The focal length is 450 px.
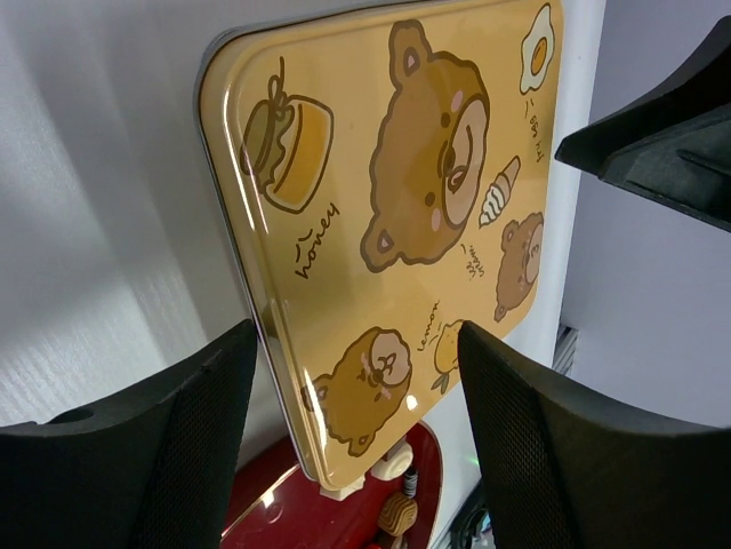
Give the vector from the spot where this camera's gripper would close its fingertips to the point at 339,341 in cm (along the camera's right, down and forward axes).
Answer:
(-0.6, 0.5, 1.3)

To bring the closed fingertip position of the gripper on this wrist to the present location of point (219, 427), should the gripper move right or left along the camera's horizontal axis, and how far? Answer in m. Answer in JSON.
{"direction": "left", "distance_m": 0.031}

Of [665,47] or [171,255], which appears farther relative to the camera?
[665,47]

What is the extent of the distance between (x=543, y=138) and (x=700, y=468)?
0.208 metres

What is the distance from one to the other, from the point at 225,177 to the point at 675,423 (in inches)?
4.35

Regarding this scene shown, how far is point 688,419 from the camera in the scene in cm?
71.7

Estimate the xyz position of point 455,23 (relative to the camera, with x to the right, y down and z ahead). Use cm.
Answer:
(3.1, -8.9, 15.6)

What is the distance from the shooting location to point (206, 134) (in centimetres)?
11.5

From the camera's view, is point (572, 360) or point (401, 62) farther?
point (572, 360)

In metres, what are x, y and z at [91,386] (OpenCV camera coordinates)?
(-0.096, 0.038, 0.155)

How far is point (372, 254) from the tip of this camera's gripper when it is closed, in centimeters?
2.9

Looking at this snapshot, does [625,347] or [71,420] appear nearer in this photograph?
[71,420]

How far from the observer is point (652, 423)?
67 mm

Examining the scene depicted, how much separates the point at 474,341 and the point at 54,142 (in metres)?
0.133

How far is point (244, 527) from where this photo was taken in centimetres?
23.2

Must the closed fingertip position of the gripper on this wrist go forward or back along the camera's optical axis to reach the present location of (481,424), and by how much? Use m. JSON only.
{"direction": "back", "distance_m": 0.032}

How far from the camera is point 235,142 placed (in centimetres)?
11.3

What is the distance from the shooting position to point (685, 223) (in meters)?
0.582

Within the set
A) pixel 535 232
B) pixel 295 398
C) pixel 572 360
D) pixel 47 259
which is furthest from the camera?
pixel 572 360

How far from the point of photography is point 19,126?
121 millimetres

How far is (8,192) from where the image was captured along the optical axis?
0.404 feet

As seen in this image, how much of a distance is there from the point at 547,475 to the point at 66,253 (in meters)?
0.145

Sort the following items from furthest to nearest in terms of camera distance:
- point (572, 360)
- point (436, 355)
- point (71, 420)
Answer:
point (572, 360), point (436, 355), point (71, 420)

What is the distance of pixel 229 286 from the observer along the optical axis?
18.9cm

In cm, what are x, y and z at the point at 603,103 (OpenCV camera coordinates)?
(30.4, -22.2, 56.9)

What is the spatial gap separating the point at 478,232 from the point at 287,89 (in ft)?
0.391

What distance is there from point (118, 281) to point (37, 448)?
118 mm
